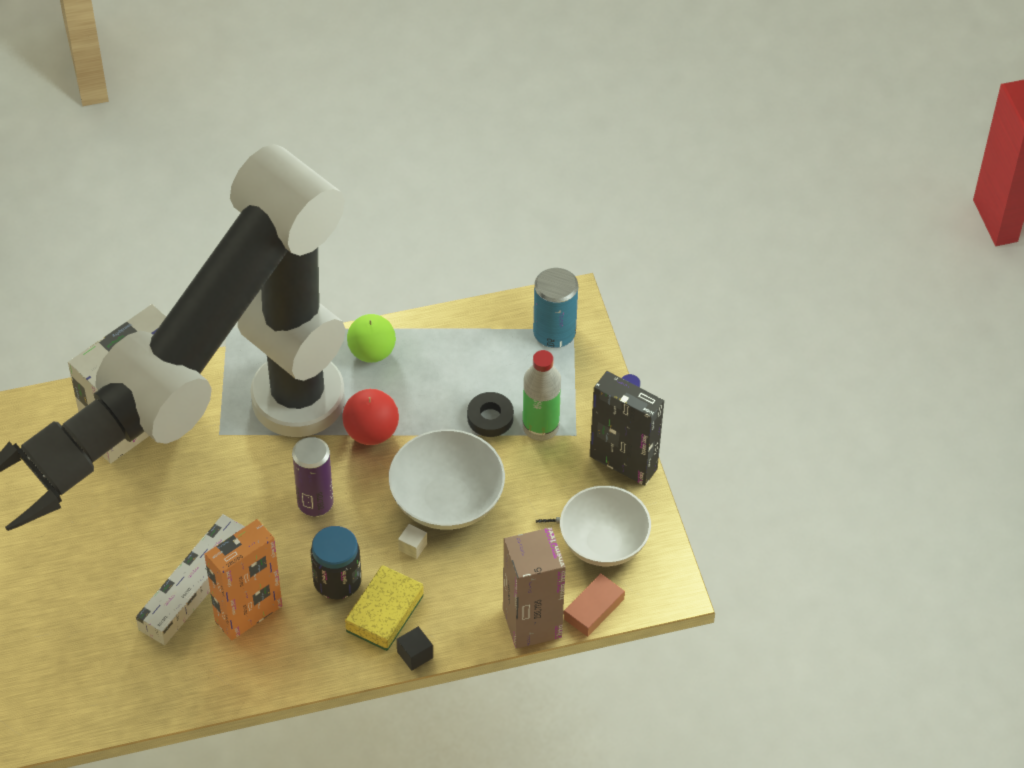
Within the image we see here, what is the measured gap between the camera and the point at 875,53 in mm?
5143

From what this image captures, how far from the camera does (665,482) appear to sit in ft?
12.450

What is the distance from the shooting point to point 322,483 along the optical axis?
3687 mm

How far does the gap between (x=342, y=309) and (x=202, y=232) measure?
326mm

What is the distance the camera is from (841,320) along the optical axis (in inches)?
186.83

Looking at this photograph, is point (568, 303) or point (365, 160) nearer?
point (568, 303)

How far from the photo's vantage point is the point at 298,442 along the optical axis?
3.669m

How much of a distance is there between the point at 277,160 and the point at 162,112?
5.260 ft

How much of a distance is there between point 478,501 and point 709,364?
3.368ft

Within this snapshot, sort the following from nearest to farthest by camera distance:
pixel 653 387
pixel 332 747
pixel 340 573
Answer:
pixel 340 573 < pixel 332 747 < pixel 653 387

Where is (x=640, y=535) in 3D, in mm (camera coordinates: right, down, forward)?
(185, 219, 3715)

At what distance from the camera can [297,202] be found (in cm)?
344.8

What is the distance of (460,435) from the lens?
3.784m

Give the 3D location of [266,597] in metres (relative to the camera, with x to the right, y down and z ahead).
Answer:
(-0.345, 0.300, 3.613)

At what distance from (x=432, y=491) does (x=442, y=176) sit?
1.291 meters

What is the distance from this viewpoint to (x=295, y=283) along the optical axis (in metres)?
3.591

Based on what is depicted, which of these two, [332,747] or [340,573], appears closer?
[340,573]
